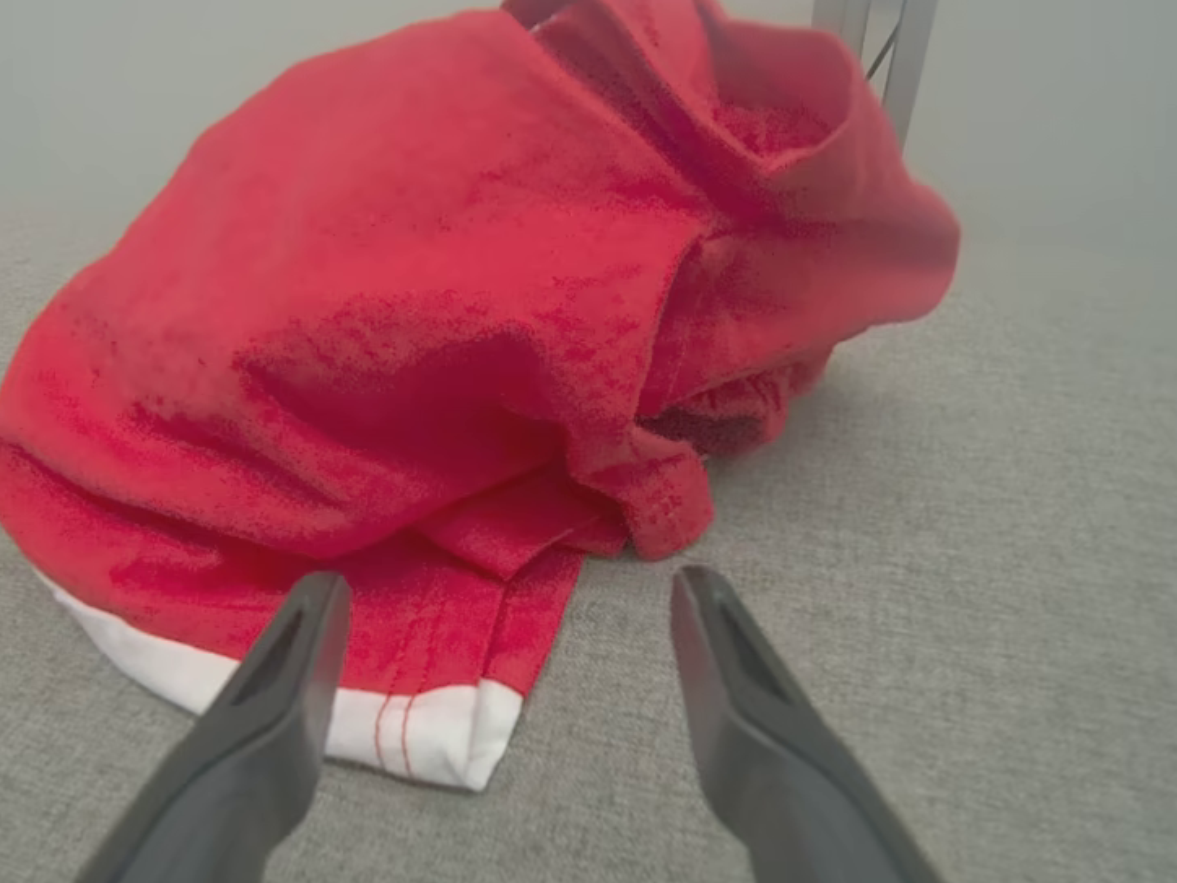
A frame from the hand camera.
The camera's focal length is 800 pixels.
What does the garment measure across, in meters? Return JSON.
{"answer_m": 0.157}
